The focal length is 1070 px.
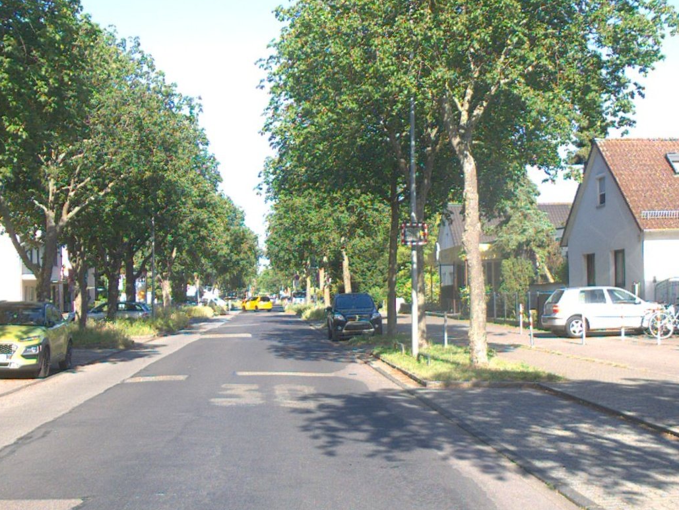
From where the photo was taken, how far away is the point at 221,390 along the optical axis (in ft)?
57.9

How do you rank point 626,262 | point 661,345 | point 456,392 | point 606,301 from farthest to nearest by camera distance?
1. point 626,262
2. point 606,301
3. point 661,345
4. point 456,392

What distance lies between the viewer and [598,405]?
14.4m

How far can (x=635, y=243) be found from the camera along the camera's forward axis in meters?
35.7

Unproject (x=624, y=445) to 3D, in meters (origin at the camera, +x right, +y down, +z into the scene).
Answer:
(2.98, 1.89, 11.11)

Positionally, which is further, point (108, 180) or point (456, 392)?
point (108, 180)

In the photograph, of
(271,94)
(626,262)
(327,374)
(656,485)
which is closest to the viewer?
(656,485)

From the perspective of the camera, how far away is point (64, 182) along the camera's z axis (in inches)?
1442

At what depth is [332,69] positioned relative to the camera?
18.0 m

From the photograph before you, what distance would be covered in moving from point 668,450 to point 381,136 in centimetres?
2025

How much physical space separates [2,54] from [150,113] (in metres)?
16.3

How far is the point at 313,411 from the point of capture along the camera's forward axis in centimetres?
1471

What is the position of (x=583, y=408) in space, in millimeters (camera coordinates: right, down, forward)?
(3303, 1977, 14407)

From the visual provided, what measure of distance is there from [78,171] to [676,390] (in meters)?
25.3

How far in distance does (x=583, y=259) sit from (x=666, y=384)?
84.1ft

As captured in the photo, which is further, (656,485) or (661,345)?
(661,345)

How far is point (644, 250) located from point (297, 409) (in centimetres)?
2289

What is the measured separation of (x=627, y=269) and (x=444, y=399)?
2192cm

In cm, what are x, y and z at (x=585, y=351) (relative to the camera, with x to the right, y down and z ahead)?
(576, 216, 2498)

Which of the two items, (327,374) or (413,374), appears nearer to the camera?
(413,374)

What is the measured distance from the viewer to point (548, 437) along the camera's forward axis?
11772mm

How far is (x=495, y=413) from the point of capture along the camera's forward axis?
555 inches

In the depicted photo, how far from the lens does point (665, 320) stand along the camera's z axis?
29371mm
